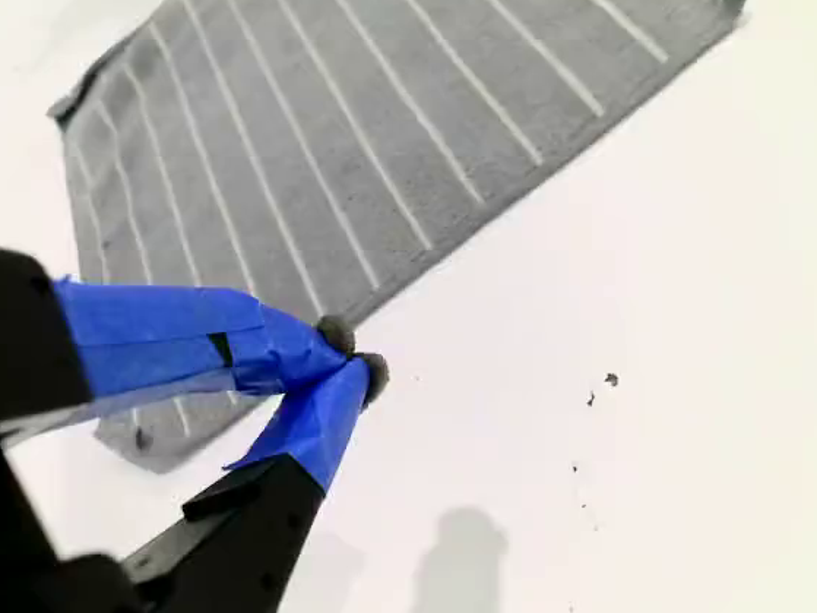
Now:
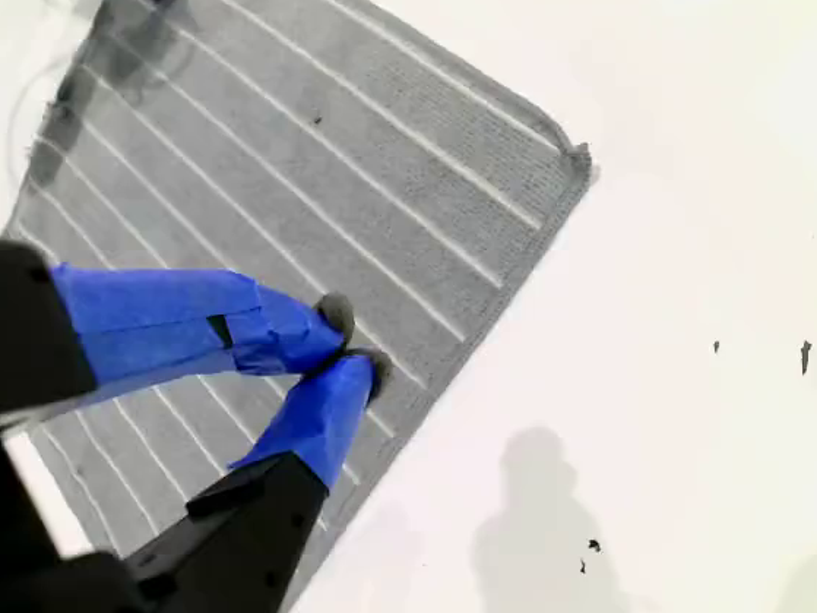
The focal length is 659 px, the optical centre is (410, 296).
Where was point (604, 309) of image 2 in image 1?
[713, 146]
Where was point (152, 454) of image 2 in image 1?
[182, 239]
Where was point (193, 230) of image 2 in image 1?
[302, 40]
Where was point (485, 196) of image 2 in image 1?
[617, 28]
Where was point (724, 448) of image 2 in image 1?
[808, 299]
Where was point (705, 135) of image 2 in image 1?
out of view
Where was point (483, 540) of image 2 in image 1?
[494, 362]
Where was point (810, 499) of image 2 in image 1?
out of view
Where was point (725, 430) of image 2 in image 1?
[816, 281]
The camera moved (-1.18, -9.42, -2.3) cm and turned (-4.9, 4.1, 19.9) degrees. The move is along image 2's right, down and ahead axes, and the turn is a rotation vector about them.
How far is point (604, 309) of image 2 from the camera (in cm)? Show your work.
Same point in image 1: (713, 146)
Lens distortion: small
With the camera's turn undone = (713, 146) rotated by (4.9, -4.1, -19.9) degrees = (588, 4)
Parallax in y = 4 - 309 = -305 px
Pixels from centre = 4 - 296 = -292 px
Depth = (focal length × move down - pixels from centre × move ahead) / parallax = (659 × (-9.42) - (-292) × (-2.3)) / (-305) = (-6207.78 - 671.6) / (-305) = -6879.38 / (-305) = 22.6 cm
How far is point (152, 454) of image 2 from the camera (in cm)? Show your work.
Same point in image 1: (182, 239)
Lens distortion: small
With the camera's turn undone = (182, 239) rotated by (4.9, -4.1, -19.9) degrees = (111, 273)
Parallax in y = 273 - 454 = -181 px
Pixels from centre = 273 - 296 = -23 px
Depth = (focal length × move down - pixels from centre × move ahead) / parallax = (659 × (-9.42) - (-23) × (-2.3)) / (-181) = (-6207.78 - 52.9) / (-181) = -6260.68 / (-181) = 34.6 cm
